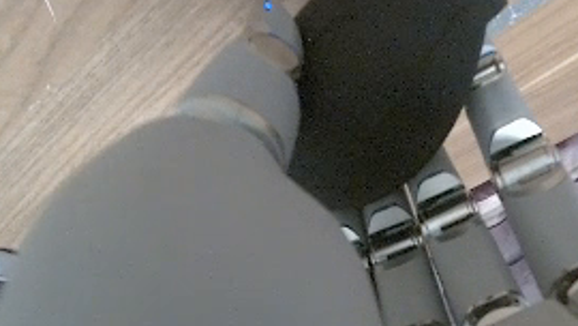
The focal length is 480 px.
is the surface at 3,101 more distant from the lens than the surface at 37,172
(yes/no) no
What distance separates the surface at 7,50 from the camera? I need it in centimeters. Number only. 21.8
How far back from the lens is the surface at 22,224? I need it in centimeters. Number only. 33.9
